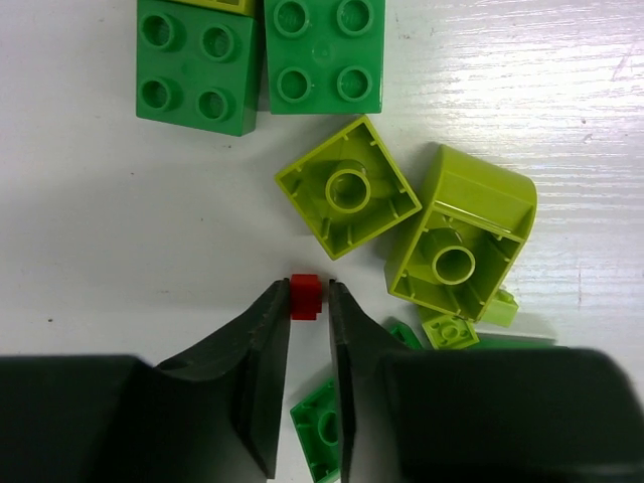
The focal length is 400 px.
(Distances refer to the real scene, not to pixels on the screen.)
distance from pixel column 375, row 46 to pixel column 273, row 288: 8.1 cm
Euclidean distance pixel column 607, row 216 to pixel column 608, row 237: 0.8 cm
pixel column 607, row 216 z-depth: 13.3 cm
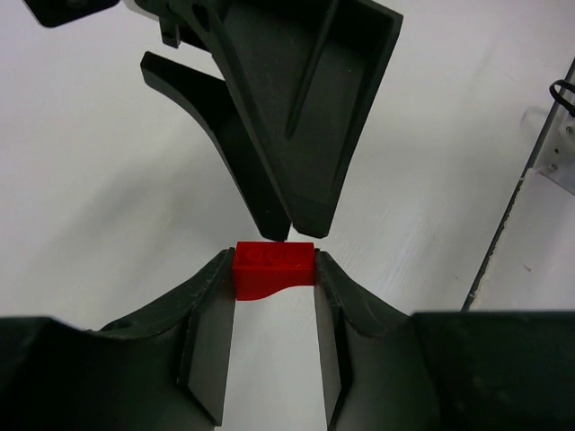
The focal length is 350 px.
distance from pixel column 419, row 197 to pixel column 529, row 255: 14.2 cm
Euclidean distance pixel column 488, row 348 to pixel column 219, row 146: 17.0 cm
pixel column 529, row 255 z-depth: 39.3 cm
